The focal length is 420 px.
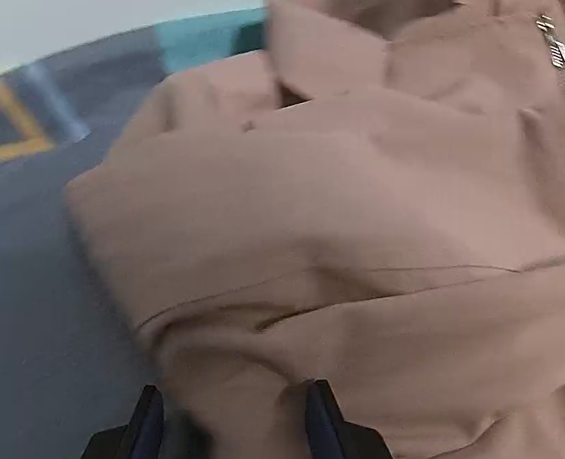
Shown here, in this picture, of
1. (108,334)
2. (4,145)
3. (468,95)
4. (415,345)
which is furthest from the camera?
(4,145)

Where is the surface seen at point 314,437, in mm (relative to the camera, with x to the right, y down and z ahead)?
(9, 51, 96)

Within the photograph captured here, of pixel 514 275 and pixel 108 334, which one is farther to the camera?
pixel 108 334

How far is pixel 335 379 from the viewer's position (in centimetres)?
10.9

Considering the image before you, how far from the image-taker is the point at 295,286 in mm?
122

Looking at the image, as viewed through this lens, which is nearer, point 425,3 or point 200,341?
point 200,341

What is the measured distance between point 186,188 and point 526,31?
24.2cm

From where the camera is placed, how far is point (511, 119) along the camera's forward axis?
0.18m

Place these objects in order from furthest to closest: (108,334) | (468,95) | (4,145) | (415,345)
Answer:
(4,145), (468,95), (108,334), (415,345)

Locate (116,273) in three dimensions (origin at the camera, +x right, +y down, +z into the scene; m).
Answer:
(-0.057, 0.014, 0.136)

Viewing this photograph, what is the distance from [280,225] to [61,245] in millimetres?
116

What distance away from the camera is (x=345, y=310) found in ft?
0.37

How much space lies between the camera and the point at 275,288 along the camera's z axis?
0.12 meters

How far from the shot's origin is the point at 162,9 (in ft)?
0.94

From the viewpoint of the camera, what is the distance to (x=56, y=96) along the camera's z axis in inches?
10.57

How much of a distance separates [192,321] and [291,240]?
0.04m

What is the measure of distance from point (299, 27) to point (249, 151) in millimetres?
129

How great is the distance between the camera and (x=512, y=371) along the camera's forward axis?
0.360ft

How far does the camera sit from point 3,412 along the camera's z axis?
0.392ft

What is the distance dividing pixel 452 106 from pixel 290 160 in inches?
4.31

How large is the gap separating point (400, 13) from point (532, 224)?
0.553ft

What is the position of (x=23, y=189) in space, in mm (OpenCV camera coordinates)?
(-152, -29, 217)

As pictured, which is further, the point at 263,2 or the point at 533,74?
the point at 263,2
